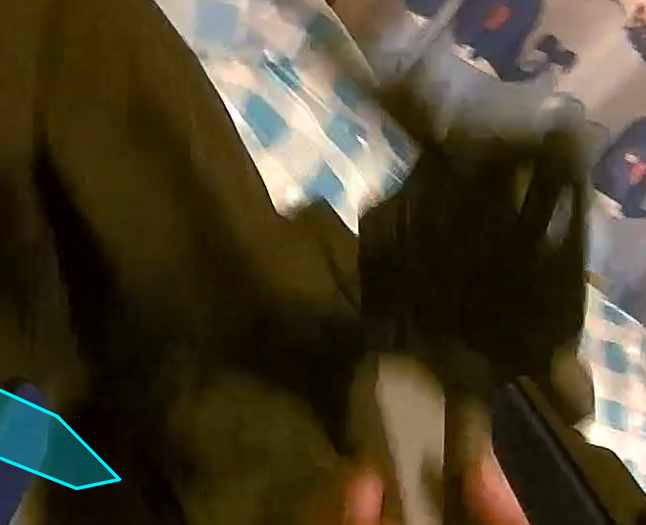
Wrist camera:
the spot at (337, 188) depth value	69.0 centimeters
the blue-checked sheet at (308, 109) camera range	69.5 centimeters
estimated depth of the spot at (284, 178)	61.6 centimeters
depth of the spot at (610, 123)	107.2 centimeters
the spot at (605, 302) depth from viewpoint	104.7 centimeters
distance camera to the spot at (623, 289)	129.6 centimeters
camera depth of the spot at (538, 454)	9.8 centimeters
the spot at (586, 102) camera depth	106.1 centimeters
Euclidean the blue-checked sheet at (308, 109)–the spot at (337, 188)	10.1 centimeters
